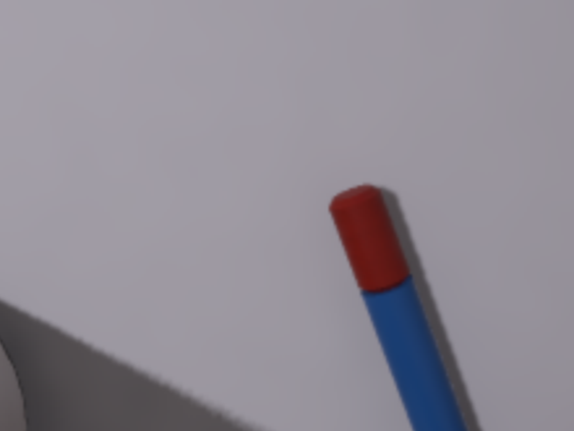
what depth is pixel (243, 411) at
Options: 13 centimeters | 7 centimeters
13 centimeters
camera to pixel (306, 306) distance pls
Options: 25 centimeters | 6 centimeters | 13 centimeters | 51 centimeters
13 centimeters
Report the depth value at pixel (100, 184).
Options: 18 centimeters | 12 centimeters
12 centimeters
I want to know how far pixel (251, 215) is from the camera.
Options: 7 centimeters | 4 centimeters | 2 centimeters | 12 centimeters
12 centimeters
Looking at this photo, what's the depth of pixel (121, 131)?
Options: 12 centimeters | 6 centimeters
12 centimeters
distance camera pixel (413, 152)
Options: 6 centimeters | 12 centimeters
12 centimeters
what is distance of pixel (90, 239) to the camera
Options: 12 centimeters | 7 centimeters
12 centimeters
